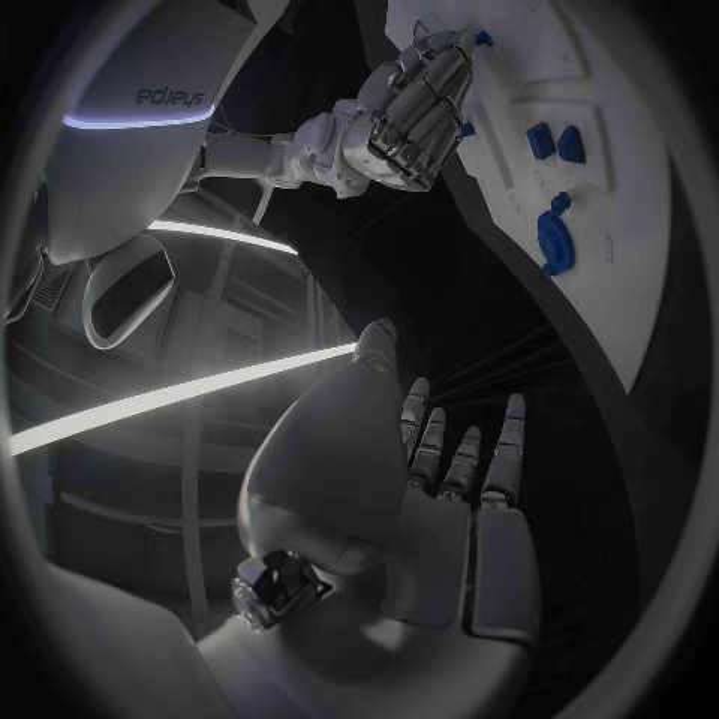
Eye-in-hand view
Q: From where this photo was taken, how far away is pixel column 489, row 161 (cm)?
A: 18.9
